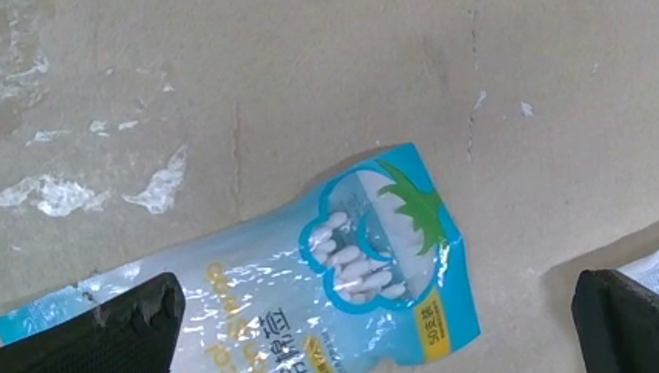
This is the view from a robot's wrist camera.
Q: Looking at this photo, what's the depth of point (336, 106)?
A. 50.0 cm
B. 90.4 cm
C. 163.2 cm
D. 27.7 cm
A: D. 27.7 cm
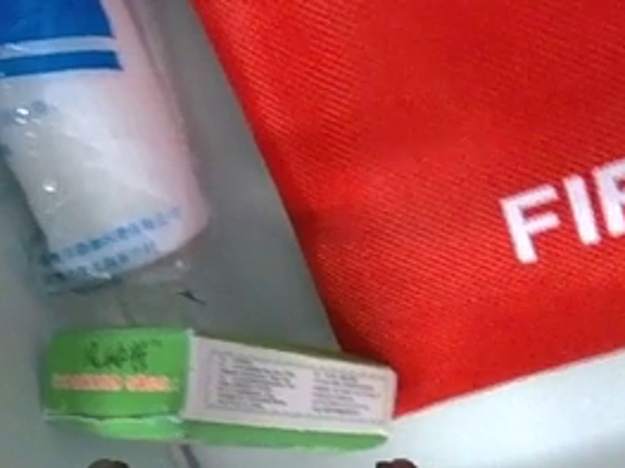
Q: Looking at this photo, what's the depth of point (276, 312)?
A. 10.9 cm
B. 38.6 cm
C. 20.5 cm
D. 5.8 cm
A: C. 20.5 cm
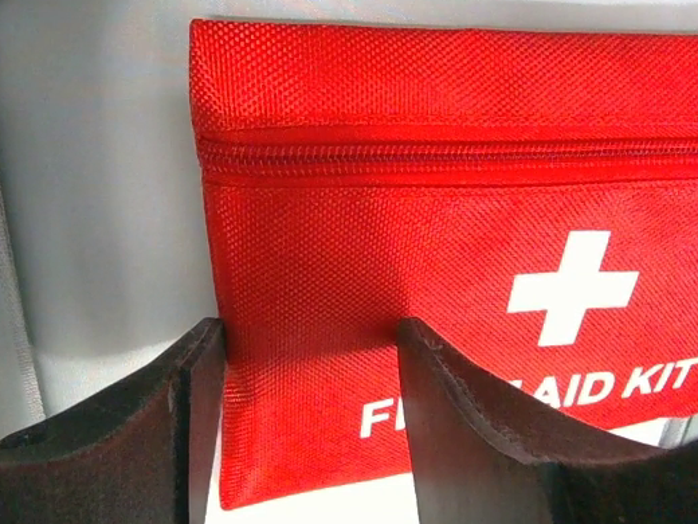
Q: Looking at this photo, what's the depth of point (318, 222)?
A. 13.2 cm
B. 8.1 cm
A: A. 13.2 cm
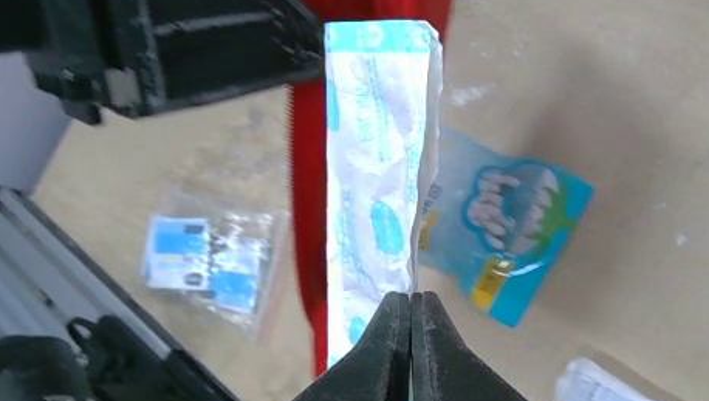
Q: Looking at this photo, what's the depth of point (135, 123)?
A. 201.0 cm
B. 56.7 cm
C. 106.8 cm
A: B. 56.7 cm
